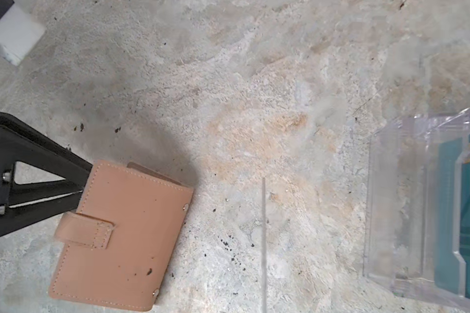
Let's figure out how wide the tan leather card holder at x=121, y=234 is.
A. 19 cm B. 9 cm C. 41 cm
=> B
Give me the range from the camera to the tan leather card holder at x=121, y=234.
A. 37 cm B. 26 cm
=> B
